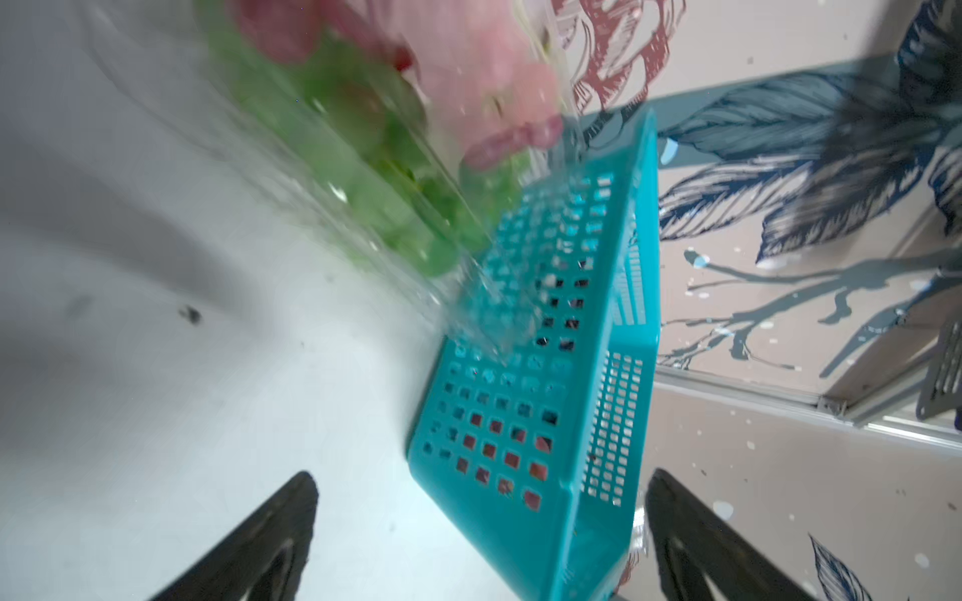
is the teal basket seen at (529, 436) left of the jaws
no
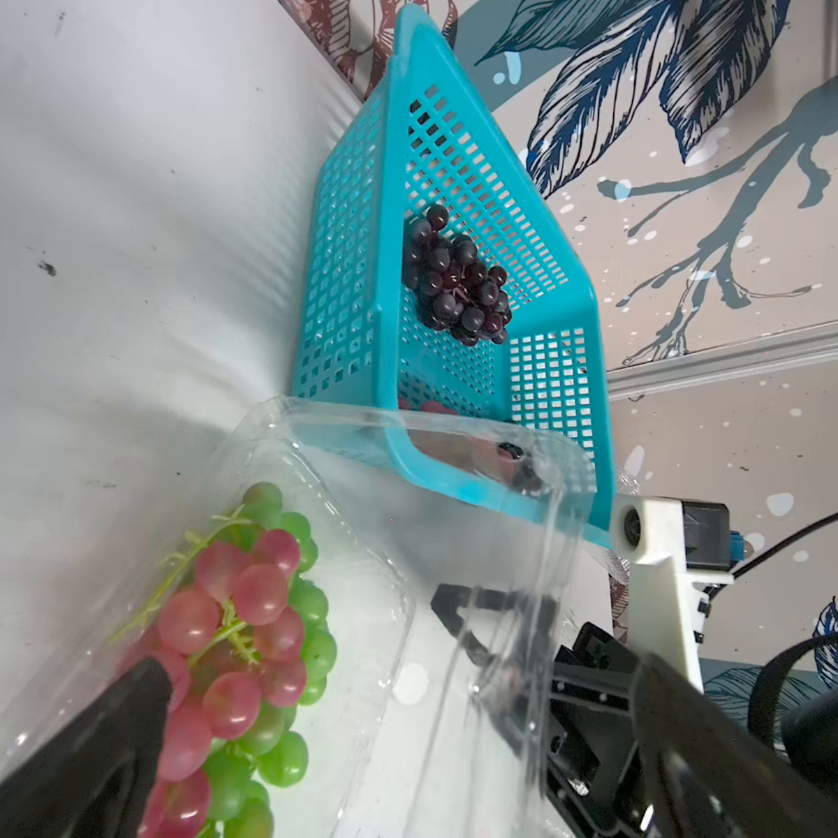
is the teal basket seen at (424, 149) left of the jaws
no
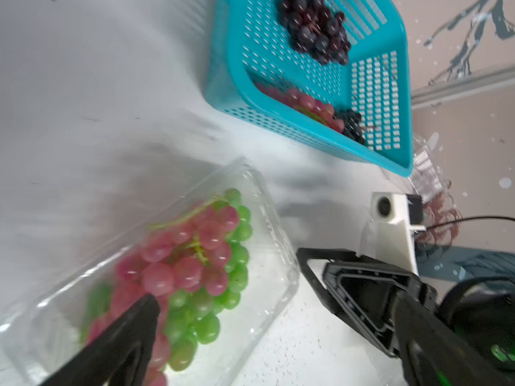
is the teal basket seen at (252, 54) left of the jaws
yes
